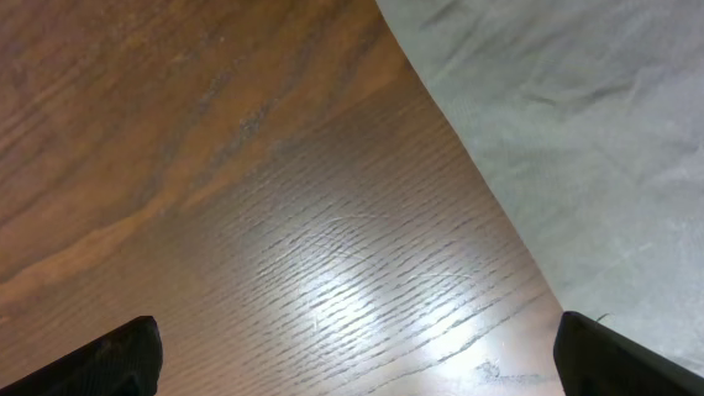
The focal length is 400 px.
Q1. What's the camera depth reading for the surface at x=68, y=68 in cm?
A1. 20.1 cm

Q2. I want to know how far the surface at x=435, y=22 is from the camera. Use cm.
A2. 18.8 cm

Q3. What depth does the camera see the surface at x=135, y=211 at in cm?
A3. 22.5 cm

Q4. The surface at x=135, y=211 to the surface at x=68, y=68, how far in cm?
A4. 7.9 cm

